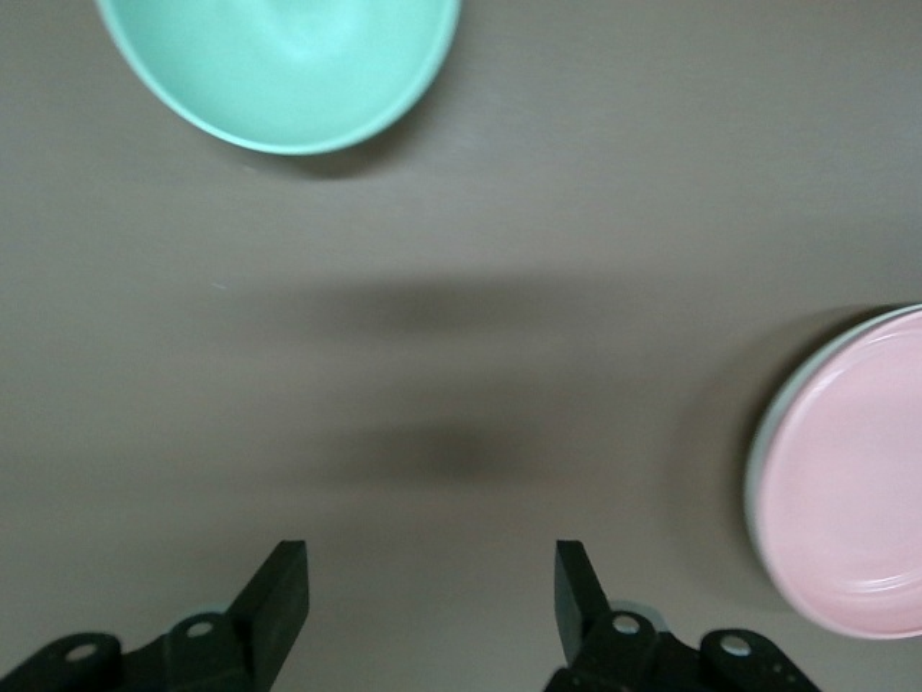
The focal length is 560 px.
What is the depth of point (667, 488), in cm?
33.1
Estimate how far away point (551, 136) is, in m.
0.282
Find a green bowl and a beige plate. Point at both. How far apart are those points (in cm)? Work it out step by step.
Green bowl: at (290, 65), depth: about 25.2 cm
Beige plate: at (850, 476), depth: about 32.8 cm
Offset in the image plane: about 36.9 cm
Depth offset = 32.8 - 25.2 = 7.6 cm
Straight-line distance = sqrt(offset in the image plane^2 + depth offset^2) = sqrt(36.9^2 + 7.6^2) = 37.7 cm
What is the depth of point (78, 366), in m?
0.293
